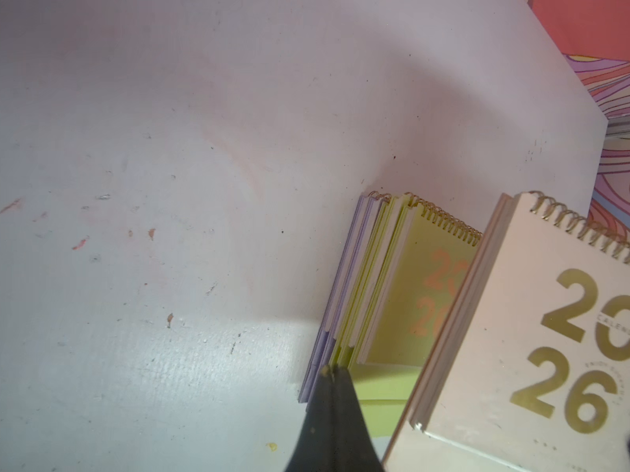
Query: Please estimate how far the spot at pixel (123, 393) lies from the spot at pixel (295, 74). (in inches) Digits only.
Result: 11
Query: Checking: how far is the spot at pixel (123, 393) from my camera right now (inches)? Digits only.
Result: 8
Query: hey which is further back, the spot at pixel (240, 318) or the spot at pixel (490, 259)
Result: spot at pixel (240, 318)
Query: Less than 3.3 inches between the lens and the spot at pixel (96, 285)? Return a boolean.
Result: false
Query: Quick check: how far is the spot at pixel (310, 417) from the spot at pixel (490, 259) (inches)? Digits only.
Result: 5
